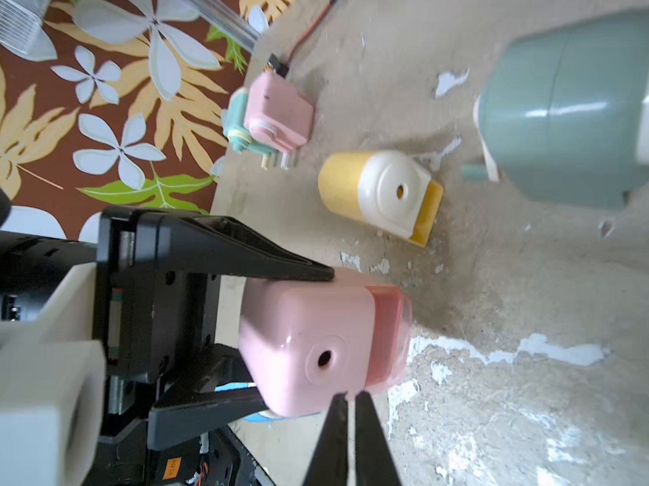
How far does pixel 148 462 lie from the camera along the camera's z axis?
14.79 inches

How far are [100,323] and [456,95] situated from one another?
0.281 m

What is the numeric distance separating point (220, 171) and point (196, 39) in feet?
0.930

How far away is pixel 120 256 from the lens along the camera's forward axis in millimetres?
141

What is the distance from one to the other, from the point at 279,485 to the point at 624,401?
0.304 m

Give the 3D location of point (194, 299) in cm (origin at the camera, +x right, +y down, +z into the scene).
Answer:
(-7.5, 3.1, 18.3)

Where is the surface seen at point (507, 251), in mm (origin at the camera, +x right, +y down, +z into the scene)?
(121, 5, 186)

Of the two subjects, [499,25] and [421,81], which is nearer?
[499,25]

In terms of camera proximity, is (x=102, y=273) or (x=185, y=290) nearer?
(x=102, y=273)

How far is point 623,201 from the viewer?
5.34 inches

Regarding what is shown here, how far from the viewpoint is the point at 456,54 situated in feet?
0.837

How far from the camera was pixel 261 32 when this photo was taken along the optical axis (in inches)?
29.92

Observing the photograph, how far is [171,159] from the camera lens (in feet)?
2.266

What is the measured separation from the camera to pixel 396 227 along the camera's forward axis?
0.643ft

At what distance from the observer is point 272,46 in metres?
0.632

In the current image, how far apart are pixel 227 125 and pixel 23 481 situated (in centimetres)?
45.8

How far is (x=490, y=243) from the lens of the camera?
0.196m

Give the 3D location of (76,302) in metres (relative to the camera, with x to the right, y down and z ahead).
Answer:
(-0.092, 0.021, 0.119)

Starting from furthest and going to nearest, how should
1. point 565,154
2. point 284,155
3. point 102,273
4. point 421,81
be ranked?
point 284,155, point 421,81, point 102,273, point 565,154

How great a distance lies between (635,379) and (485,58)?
22.6 cm

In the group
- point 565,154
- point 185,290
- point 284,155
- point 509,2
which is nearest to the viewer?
point 565,154

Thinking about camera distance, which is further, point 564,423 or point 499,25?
point 499,25

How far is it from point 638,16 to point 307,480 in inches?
6.66
